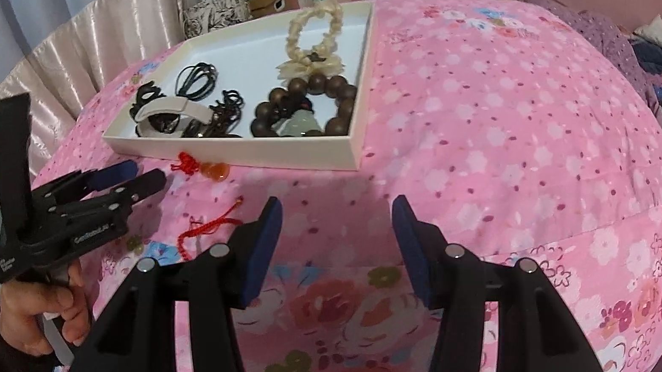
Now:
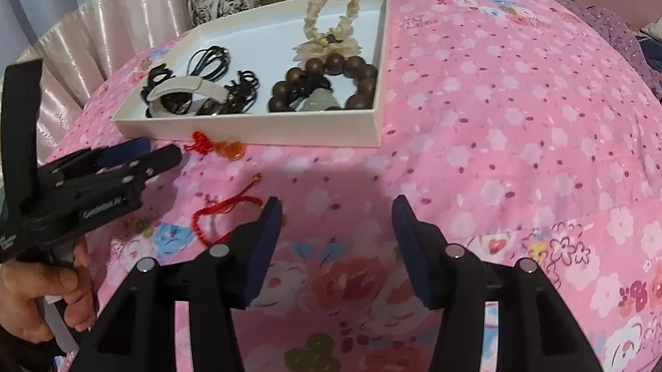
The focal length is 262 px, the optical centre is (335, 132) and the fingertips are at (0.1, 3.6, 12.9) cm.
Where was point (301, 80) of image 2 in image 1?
[283, 101]
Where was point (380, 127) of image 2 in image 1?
[358, 151]
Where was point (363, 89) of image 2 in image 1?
[343, 111]
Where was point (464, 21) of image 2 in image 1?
[449, 36]
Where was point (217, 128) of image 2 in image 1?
[202, 150]
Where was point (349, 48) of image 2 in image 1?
[331, 67]
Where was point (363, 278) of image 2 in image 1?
[337, 300]
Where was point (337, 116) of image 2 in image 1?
[314, 141]
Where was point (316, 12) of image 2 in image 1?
[298, 30]
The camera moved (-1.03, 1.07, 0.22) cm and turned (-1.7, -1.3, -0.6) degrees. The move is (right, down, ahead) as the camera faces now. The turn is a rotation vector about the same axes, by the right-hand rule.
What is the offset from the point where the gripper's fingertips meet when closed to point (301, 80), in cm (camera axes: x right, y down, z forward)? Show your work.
Same point in image 1: (283, 101)
Lens distortion: small
With the camera's turn undone = (283, 101) rotated by (1.7, 1.3, 0.6) degrees = (289, 93)
Parallax in y = 93 - 80 = 13 px
Pixels from centre = 93 - 132 = -39 px
Depth = (focal length * move down - pixels from centre * move ahead) / parallax = (262 * 1.07 - (-39) * 0.22) / 13 = (280.34 - (-8.58)) / 13 = 288.92 / 13 = 22.2 cm
Right of the camera = (x - centre x) * depth / focal length = (301 - 335) * 22.2 / 262 = -2.9 cm
Down from the camera = (y - centre y) * depth / focal length = (80 - 132) * 22.2 / 262 = -4.4 cm
From the fingertips = (right, down, depth) - fingertips = (-2.9, -4.4, 22.2) - (0.1, 3.6, 12.9) = (-3.0, -8.0, 9.3) cm
Would closing now pinch that exact spot? no
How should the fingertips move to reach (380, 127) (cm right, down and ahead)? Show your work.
Same point in image 1: (358, 151)
Lens distortion: small
With the camera's turn undone = (358, 151) rotated by (1.7, 1.3, 0.6) degrees = (364, 144)
Parallax in y = 144 - 127 = 17 px
Pixels from centre = 144 - 132 = 12 px
Depth = (focal length * move down - pixels from centre * move ahead) / parallax = (262 * 1.07 - 12 * 0.22) / 17 = (280.34 - 2.64) / 17 = 277.7 / 17 = 16.3 cm
Right of the camera = (x - centre x) * depth / focal length = (380 - 335) * 16.3 / 262 = 2.8 cm
Down from the camera = (y - centre y) * depth / focal length = (127 - 132) * 16.3 / 262 = -0.3 cm
From the fingertips = (right, down, depth) - fingertips = (2.8, -0.3, 16.3) - (0.1, 3.6, 12.9) = (2.7, -3.9, 3.4) cm
Would closing now pinch that exact spot? no
